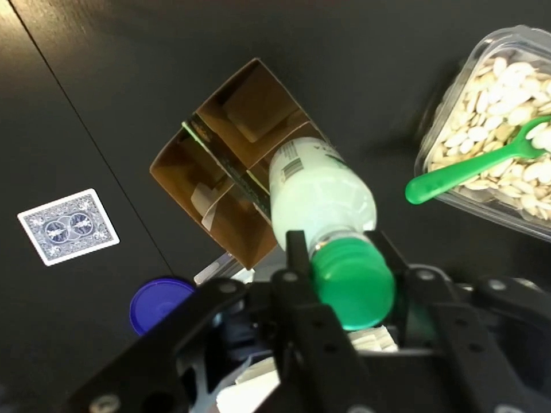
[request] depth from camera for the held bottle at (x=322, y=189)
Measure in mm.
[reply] About 197 mm.
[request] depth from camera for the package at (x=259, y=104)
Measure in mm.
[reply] About 398 mm.
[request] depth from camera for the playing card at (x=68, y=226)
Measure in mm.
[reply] About 452 mm.
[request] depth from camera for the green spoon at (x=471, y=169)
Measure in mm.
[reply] About 348 mm.
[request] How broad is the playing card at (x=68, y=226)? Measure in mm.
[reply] Something like 65 mm.
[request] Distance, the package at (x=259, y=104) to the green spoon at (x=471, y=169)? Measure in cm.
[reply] My estimate is 19.5 cm.
